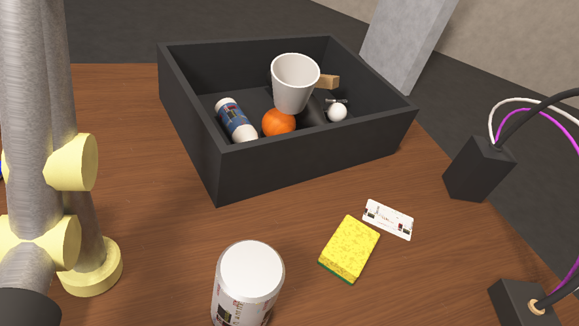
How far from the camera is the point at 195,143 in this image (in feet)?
1.85

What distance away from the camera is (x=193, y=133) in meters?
0.57

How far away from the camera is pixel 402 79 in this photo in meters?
2.15

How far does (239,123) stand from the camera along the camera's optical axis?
0.64m

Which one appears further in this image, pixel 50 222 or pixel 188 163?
pixel 188 163

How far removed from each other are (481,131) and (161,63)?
6.671 feet

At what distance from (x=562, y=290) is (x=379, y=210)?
0.27 meters

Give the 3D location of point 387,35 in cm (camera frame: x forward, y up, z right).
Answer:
(222.3, 80.6, 61.8)

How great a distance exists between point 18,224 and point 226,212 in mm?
289

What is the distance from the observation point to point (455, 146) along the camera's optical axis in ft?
6.42

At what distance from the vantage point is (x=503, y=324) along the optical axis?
50.9 centimetres

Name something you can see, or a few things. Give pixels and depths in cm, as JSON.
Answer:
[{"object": "can", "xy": [246, 285], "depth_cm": 36.1}, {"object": "sponge", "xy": [349, 249], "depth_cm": 51.7}, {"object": "card", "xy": [388, 219], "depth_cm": 61.3}, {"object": "ball", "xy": [337, 112], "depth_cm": 75.0}]

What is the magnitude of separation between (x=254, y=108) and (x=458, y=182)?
1.417 ft

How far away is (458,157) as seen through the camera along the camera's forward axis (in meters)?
0.68

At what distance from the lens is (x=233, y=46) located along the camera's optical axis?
706 mm

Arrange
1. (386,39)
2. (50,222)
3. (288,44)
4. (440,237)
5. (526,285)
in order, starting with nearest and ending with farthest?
(50,222) < (526,285) < (440,237) < (288,44) < (386,39)

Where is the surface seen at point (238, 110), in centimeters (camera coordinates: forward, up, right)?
(66.6, 9.9, -9.6)

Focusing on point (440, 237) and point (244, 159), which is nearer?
point (244, 159)
